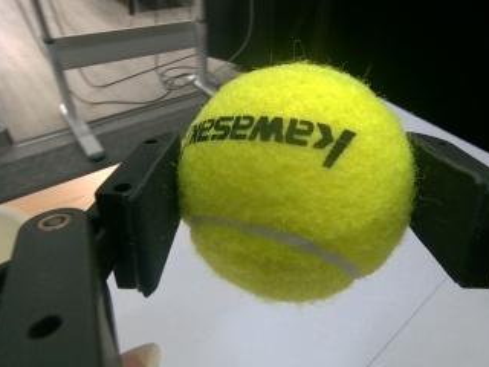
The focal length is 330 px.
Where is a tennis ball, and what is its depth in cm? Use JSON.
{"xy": [295, 164], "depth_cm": 7.8}
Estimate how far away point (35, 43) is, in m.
2.414
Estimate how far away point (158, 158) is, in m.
0.089
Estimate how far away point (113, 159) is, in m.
1.500
